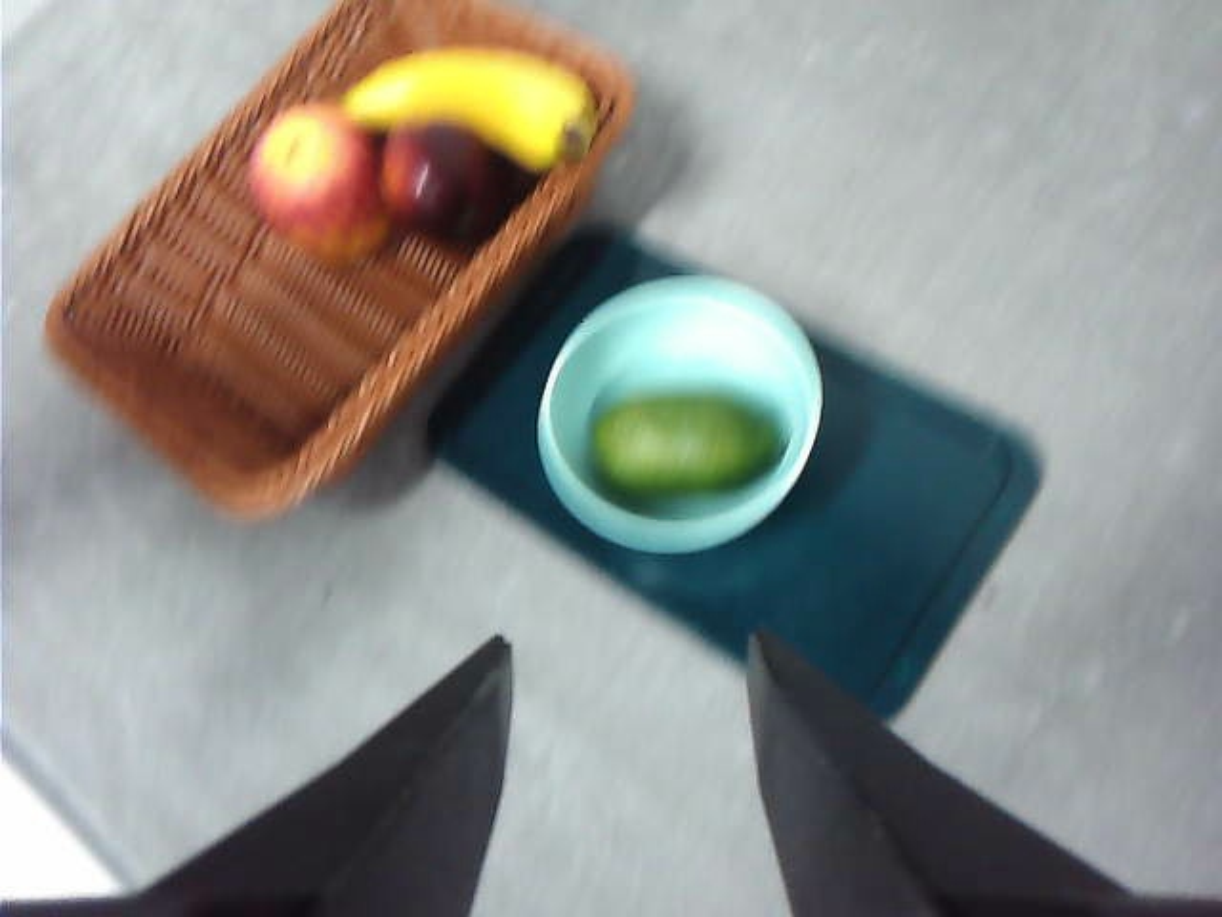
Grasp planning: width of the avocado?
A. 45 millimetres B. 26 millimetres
A. 45 millimetres
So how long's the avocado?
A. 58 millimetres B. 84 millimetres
B. 84 millimetres
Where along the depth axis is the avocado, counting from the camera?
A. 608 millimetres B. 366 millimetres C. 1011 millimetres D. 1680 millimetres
B. 366 millimetres
